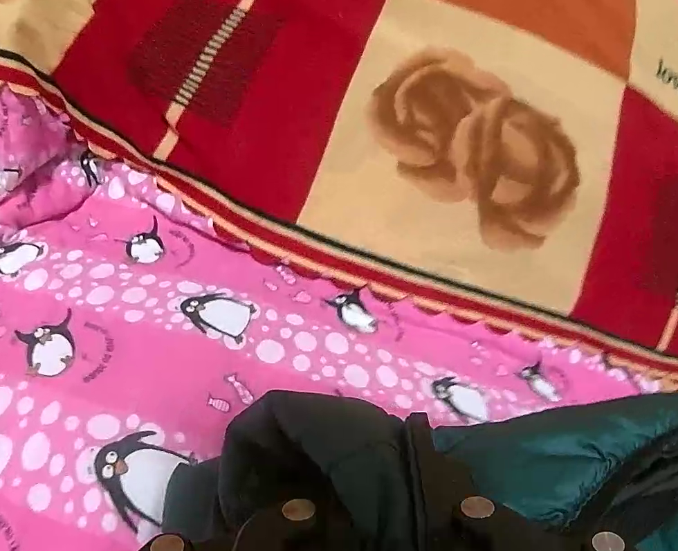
Q: Which is closer: the pink penguin-print blanket at <41, 317>, the surface at <95, 154>?
A: That would be the pink penguin-print blanket at <41, 317>.
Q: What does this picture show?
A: It shows a dark green and black padded garment lying on pink penguin-print fabric, next to a red and tan blanket with a rose design.
Q: The pink penguin-print blanket at <41, 317> from the surface at <468, 16>, distance?
A: It's about 440 mm.
Q: What distance separates the surface at <468, 16> from the camera?
A: I'd say 352 mm.
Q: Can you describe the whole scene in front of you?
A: A pink fabric printed with penguins and white dots runs across the middle of the view, with a red, tan and orange blanket with a scalloped edge above it. A puffy dark green and black garment lies along the bottom right. Parts of my gripper, dark with round copper-coloured spots, show along the bottom edge.
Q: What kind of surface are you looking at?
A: Soft, patterned fabric bedding
